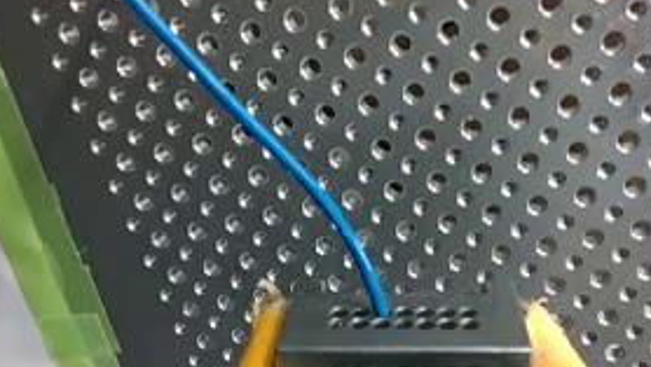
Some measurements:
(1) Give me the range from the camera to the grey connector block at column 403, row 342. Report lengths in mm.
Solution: 107 mm.
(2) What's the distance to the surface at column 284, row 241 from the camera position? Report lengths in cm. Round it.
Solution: It's roughly 34 cm from the lens.
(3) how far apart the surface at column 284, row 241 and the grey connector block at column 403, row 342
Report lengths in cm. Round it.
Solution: Roughly 23 cm in a straight line.
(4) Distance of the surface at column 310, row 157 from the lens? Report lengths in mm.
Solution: It's about 320 mm away.
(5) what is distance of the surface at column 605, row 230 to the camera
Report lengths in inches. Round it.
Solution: Somewhere near 12 in.
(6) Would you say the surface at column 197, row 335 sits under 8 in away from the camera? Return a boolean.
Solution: false
